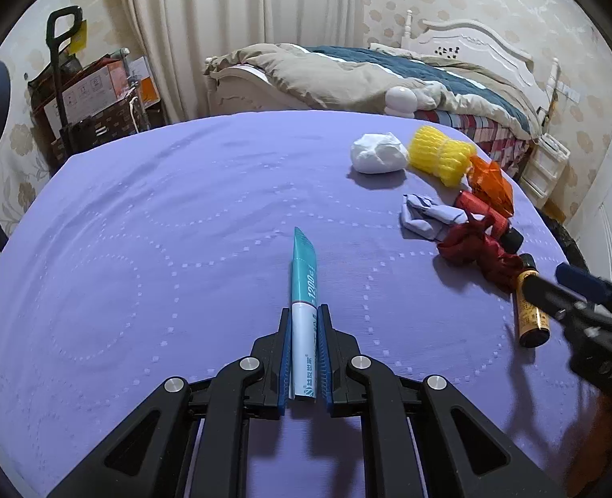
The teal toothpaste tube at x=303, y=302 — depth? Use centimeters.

11.6 cm.

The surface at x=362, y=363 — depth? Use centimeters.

7.3 cm.

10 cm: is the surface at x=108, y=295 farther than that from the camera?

Yes.

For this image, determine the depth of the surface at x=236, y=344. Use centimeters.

11.7 cm.

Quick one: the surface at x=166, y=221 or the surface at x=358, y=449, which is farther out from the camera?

The surface at x=166, y=221.

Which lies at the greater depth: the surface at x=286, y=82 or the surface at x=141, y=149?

The surface at x=286, y=82.

